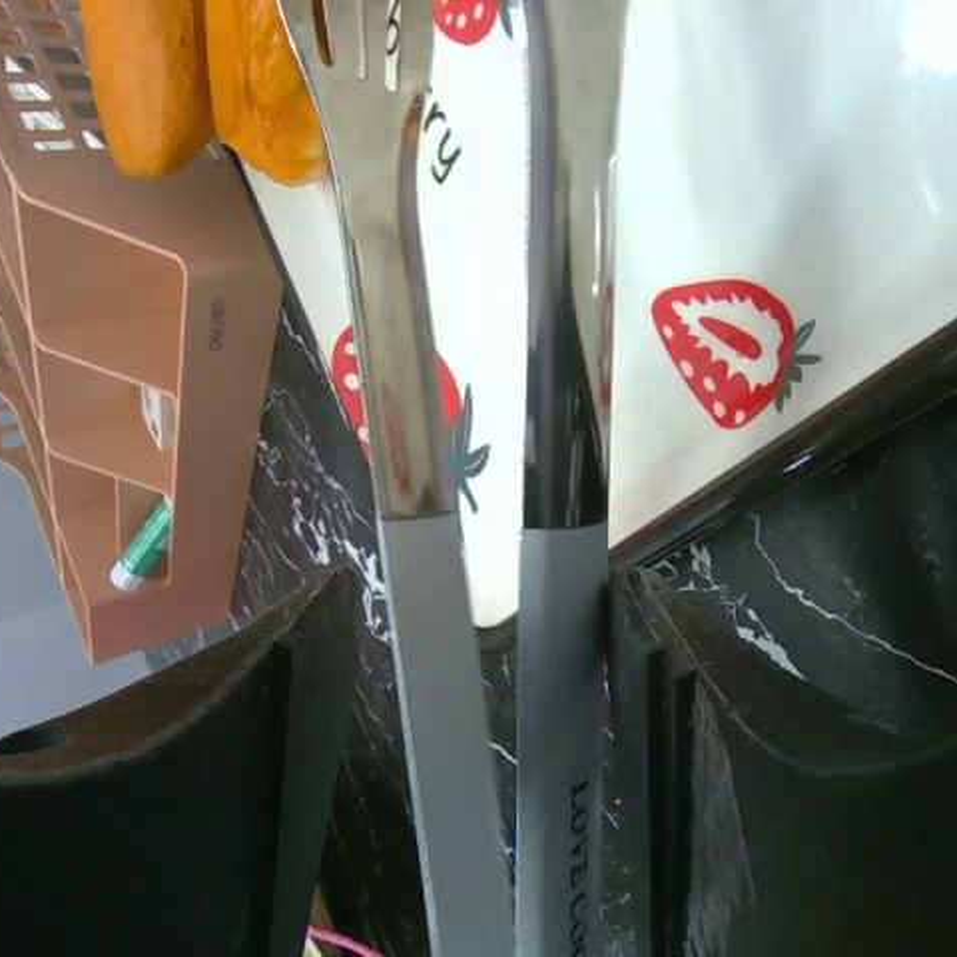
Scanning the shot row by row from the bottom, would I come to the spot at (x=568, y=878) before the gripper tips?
Yes.
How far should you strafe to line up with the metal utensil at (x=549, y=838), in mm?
I'd say 11 mm right.
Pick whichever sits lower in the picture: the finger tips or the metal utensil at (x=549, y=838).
In the picture, the metal utensil at (x=549, y=838) appears lower than the finger tips.
